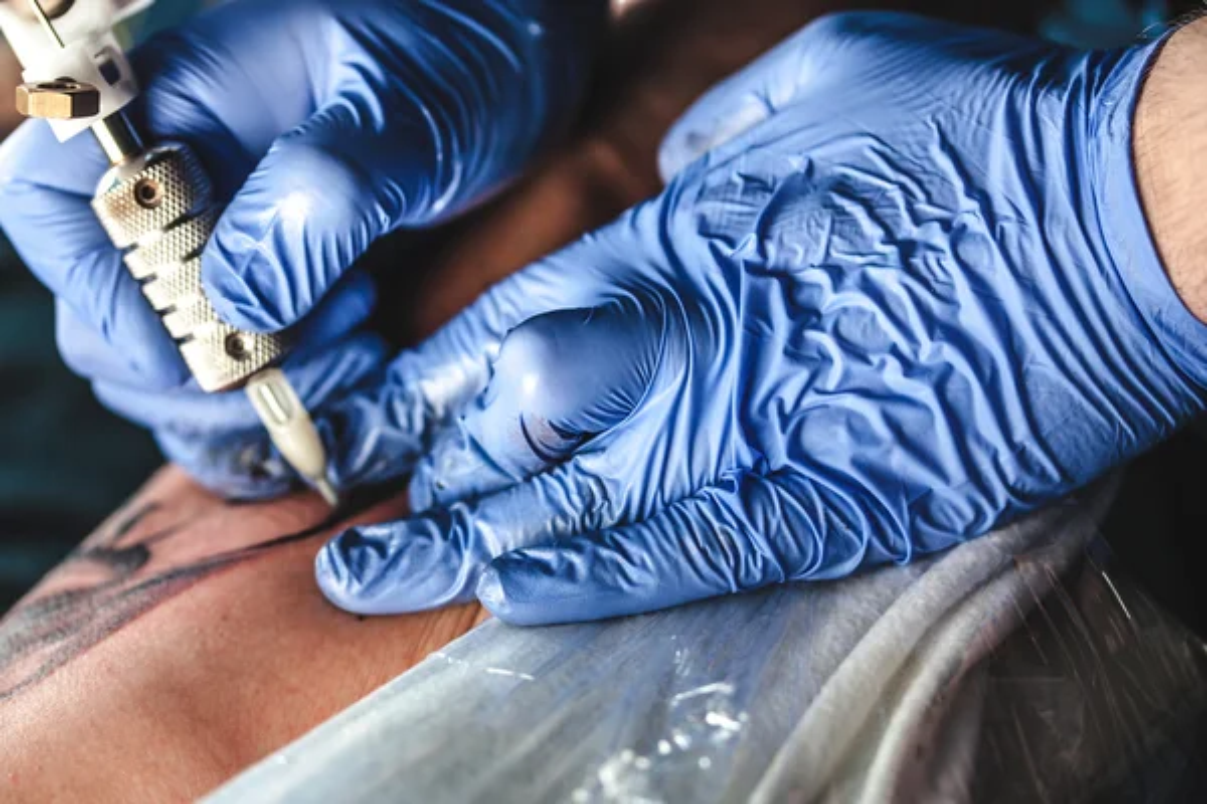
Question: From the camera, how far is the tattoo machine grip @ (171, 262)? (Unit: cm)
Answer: 29.9 centimetres

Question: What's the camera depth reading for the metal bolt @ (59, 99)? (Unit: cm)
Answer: 27.2 centimetres

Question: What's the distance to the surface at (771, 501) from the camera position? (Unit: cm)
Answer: 28.5 centimetres

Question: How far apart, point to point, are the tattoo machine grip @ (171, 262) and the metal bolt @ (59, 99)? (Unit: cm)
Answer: 4.2 centimetres

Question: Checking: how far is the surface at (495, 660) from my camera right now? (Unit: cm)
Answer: 26.3 centimetres

